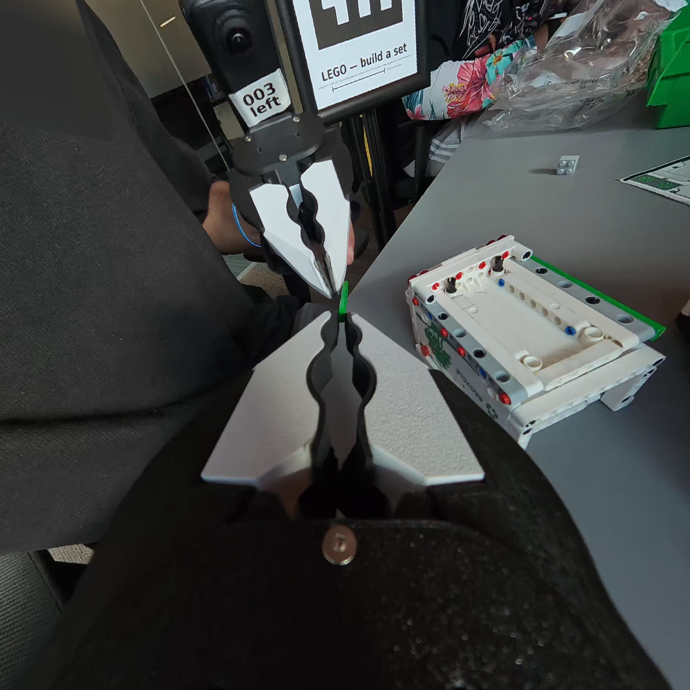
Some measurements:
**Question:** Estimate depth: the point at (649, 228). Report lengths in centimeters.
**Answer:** around 24.2 centimeters

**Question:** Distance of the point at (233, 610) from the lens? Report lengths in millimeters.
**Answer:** around 43 millimeters

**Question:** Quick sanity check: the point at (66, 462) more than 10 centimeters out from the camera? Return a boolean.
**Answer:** true

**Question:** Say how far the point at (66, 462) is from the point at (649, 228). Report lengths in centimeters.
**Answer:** around 49.2 centimeters

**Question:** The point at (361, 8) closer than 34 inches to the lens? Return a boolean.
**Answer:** true

